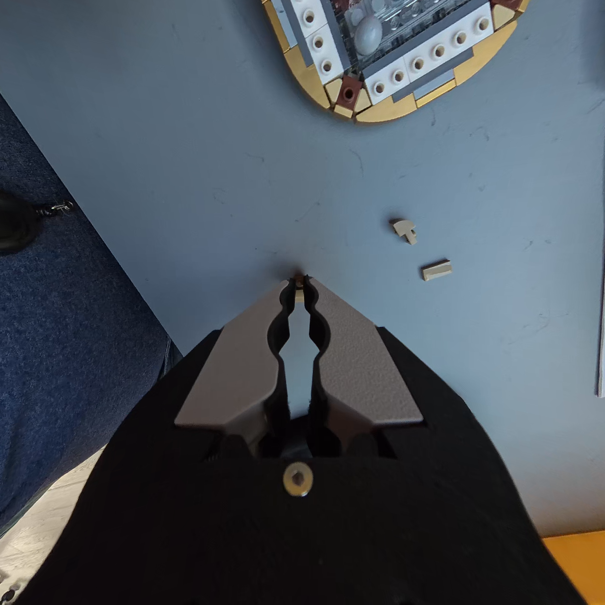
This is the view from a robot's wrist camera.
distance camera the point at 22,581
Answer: 205.5 cm
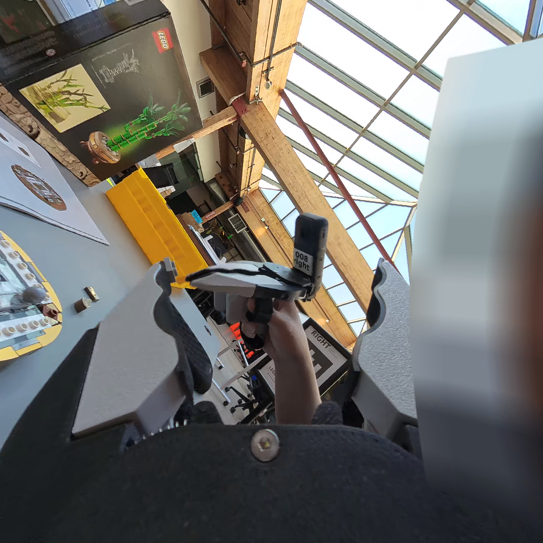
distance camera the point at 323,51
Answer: 430.5 cm
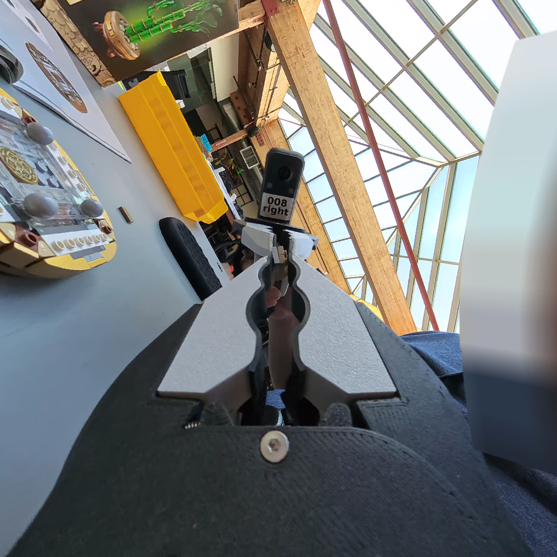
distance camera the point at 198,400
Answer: 6.4 cm
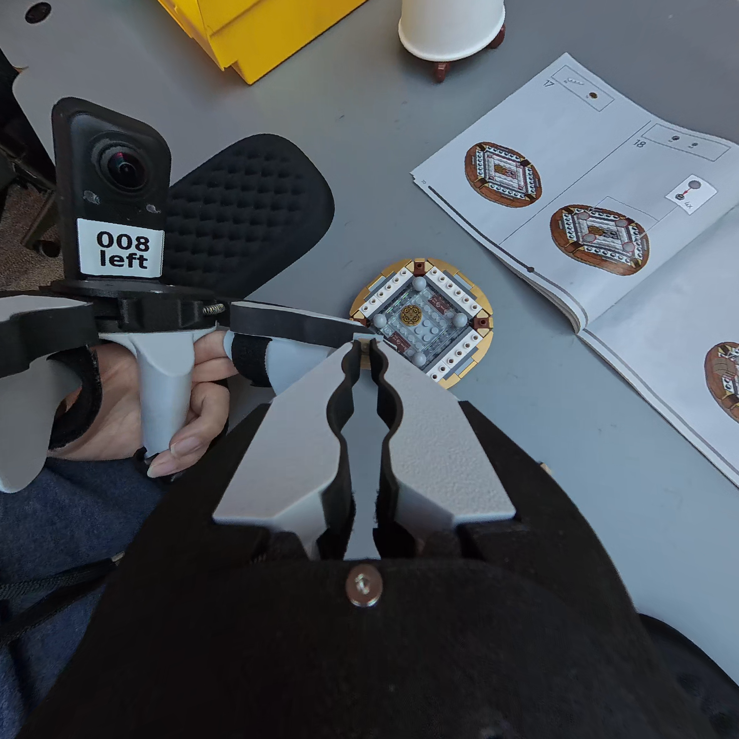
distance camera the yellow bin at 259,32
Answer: 28.2 cm
